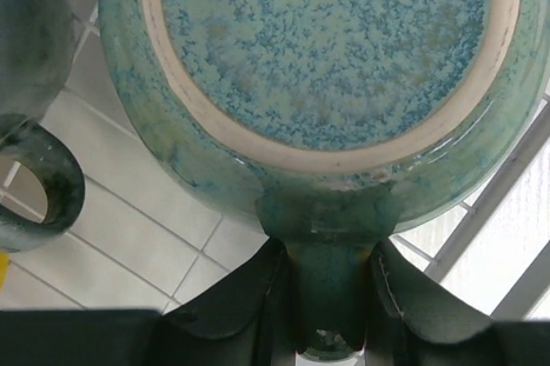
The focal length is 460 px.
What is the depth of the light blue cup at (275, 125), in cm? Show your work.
Actual size ≈ 7.8 cm
Edge pixels: (134, 125), (523, 125)
Size in pixels = 523 - 134 = 389 px
Distance from the camera = focal length * actual size / size in pixels = 460 * 7.8 / 389 = 9.2 cm
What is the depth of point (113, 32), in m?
0.088
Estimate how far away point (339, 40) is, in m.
0.084
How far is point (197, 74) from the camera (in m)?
0.085
